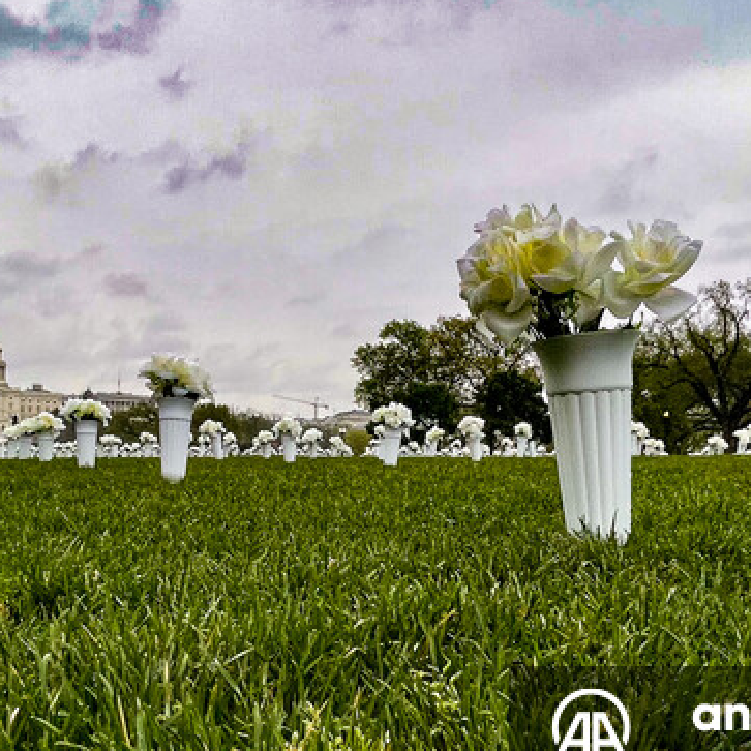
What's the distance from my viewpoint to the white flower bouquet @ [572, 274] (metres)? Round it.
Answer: 1.05 m
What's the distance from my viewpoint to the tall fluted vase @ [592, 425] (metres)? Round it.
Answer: 1.07 m
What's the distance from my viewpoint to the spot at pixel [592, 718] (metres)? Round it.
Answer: 0.85 m
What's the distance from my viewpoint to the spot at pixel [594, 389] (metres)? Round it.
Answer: 1.06 m
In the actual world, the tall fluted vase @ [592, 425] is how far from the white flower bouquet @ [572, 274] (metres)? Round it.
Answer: 0.16 m
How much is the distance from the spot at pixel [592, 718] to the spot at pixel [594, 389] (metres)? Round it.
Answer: 0.37 m
